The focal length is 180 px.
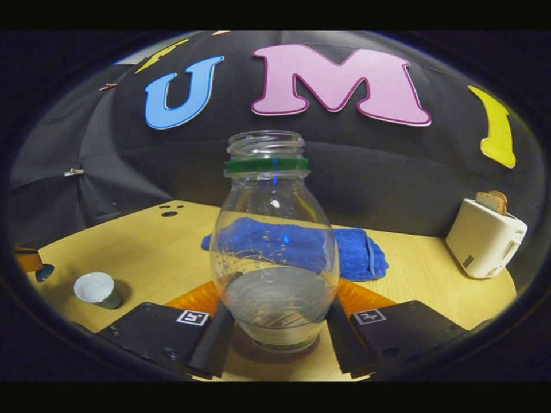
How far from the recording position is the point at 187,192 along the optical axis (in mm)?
527

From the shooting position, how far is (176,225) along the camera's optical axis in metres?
0.390

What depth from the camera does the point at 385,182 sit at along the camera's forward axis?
0.325m

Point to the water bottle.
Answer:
(274,246)

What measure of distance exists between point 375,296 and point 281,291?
7.1cm

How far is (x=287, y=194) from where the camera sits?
0.257 feet

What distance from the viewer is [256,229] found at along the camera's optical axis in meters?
0.074

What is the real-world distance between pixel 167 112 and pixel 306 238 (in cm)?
52.0

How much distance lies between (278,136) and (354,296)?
0.118 meters

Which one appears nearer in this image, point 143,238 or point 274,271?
point 274,271

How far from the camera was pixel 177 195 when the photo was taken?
21.08 inches

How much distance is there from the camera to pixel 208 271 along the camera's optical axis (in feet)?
0.783

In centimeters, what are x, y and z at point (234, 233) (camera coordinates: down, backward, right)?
(1.3, -7.6, -1.8)

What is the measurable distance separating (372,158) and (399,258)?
0.240 m

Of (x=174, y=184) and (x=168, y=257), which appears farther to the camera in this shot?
(x=174, y=184)

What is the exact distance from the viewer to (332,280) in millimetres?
81

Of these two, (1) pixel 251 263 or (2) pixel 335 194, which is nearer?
(1) pixel 251 263

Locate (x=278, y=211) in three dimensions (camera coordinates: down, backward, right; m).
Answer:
(0.002, -0.076, 0.001)
